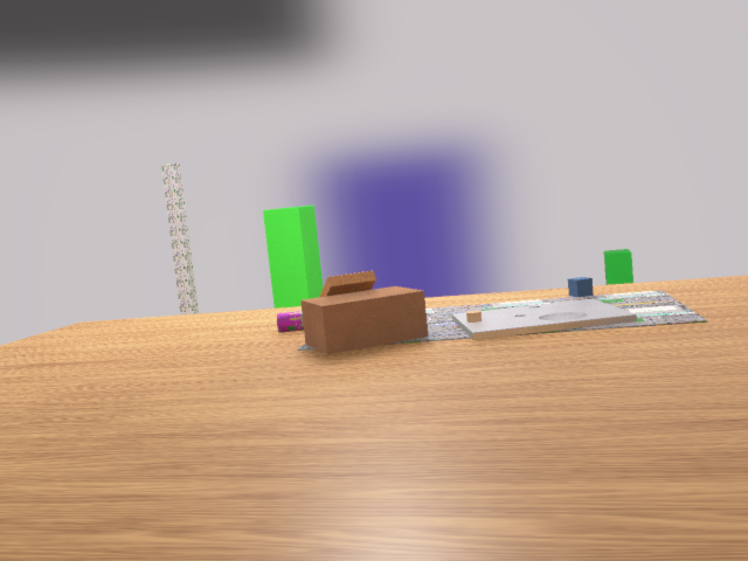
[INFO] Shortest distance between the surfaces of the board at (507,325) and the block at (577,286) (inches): 3.0
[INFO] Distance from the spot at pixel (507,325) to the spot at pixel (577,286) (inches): 9.8
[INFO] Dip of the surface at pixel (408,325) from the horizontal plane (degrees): 90
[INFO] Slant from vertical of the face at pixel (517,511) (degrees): 90
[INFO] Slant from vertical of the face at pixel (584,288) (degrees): 0
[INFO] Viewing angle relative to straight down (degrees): 84
